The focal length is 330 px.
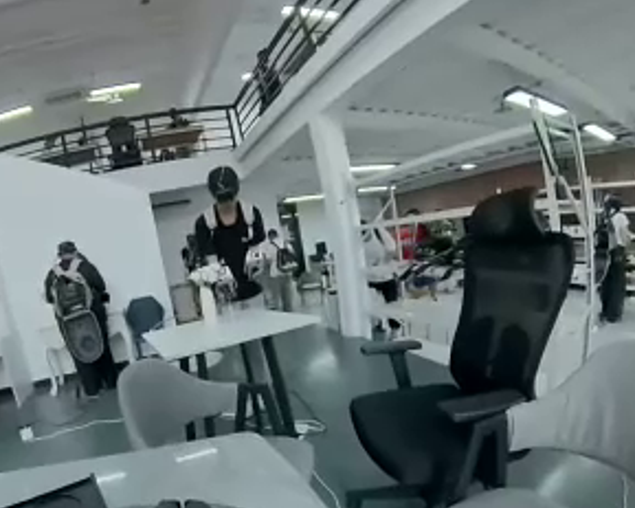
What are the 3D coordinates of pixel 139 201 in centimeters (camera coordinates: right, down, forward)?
(-194.8, -69.0, 347.7)

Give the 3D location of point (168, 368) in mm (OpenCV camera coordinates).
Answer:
(-485, 377, 988)

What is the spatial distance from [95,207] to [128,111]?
19.360 feet

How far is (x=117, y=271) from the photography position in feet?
10.771

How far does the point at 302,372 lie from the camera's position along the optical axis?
113.07 inches

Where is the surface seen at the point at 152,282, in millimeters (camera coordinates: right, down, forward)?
(-1854, 274, 3505)

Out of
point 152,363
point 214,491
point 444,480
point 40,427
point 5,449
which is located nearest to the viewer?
point 214,491

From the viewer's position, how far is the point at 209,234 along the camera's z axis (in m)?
1.956

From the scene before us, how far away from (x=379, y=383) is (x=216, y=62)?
21.266ft

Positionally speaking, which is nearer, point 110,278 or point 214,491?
point 214,491

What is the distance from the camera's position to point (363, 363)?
3.013m

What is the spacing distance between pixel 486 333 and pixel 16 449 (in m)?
3.021

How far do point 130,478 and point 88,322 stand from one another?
2691mm

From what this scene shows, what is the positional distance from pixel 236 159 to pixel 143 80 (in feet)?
12.620

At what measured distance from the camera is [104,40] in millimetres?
5381

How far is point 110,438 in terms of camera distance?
1.747 metres

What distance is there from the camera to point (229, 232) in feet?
6.430

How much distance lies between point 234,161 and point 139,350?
3.575m

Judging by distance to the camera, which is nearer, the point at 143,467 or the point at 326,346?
the point at 143,467

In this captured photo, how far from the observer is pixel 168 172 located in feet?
16.249

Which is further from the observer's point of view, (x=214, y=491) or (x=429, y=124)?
(x=429, y=124)

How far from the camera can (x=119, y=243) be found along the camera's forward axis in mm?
3318

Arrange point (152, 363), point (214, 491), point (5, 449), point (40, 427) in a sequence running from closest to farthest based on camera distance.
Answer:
1. point (214, 491)
2. point (152, 363)
3. point (5, 449)
4. point (40, 427)
